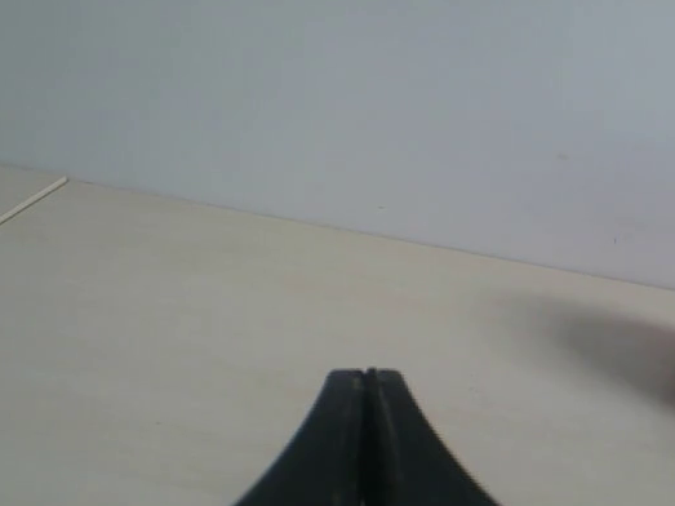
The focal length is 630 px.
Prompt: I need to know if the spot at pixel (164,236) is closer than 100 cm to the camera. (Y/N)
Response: Y

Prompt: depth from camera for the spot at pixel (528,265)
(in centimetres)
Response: 68.6

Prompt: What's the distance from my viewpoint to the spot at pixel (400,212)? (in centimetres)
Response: 68.0

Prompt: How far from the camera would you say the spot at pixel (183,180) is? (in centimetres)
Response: 70.1

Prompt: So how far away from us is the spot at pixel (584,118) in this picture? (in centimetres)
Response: 60.2

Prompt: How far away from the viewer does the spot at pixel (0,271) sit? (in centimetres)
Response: 53.7

